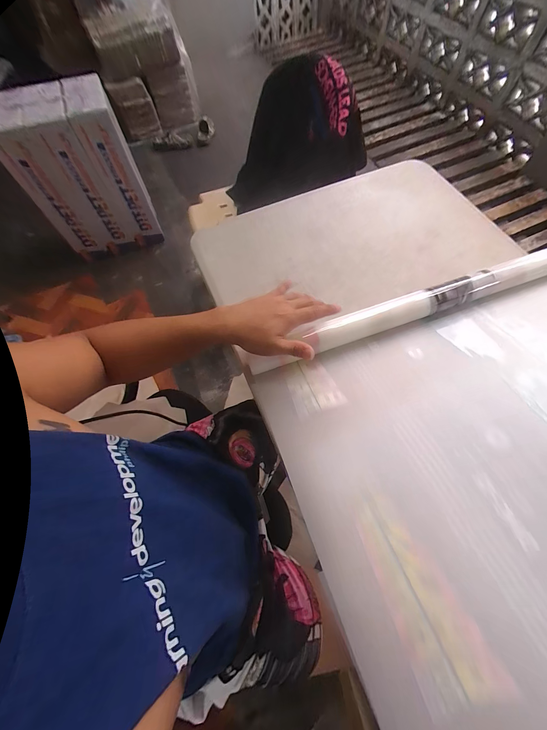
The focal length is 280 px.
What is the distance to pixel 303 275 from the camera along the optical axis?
55.0 centimetres

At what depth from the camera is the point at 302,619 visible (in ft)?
1.58

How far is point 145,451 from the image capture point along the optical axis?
321 millimetres

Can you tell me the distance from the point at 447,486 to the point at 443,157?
8.933 feet

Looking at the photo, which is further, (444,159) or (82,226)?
(444,159)

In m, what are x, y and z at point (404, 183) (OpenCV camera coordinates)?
(0.308, -0.428, 0.659)

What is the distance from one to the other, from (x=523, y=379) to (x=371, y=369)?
19.8 cm

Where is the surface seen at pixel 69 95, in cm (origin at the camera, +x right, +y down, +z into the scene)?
(-90.0, -118.8, 123.3)

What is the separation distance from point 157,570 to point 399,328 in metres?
0.47

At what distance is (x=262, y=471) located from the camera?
0.59 meters

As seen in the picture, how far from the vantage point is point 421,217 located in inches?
23.98

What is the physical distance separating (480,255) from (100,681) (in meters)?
0.76

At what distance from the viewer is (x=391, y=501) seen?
1.074 feet

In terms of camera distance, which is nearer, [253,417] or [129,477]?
[129,477]

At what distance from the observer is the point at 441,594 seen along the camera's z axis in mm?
277

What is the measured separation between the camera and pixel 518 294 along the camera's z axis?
49.6 cm

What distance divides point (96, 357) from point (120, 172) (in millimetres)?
1431

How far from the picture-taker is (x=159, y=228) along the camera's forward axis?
5.412 ft

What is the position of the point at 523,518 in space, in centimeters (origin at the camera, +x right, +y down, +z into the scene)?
(26.6, 16.3, 29.7)

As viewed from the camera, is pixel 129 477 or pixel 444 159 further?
pixel 444 159

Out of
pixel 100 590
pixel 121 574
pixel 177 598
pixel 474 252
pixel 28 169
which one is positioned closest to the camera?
pixel 100 590

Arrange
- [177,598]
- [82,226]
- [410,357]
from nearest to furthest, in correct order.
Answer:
1. [177,598]
2. [410,357]
3. [82,226]

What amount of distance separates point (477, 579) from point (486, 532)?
4.6 cm
